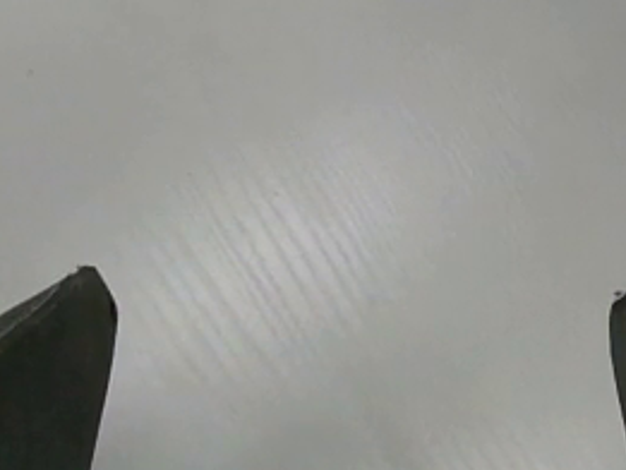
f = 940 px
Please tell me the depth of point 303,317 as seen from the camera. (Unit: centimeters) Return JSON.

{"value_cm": 27.0}

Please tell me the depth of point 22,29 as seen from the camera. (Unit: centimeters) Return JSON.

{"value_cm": 27.1}

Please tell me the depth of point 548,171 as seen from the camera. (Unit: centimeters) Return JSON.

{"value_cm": 32.1}

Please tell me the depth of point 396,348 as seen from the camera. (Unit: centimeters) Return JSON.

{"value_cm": 27.7}

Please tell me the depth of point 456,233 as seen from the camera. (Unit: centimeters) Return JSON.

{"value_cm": 29.9}

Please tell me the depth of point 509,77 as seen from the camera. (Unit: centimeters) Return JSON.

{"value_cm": 33.1}

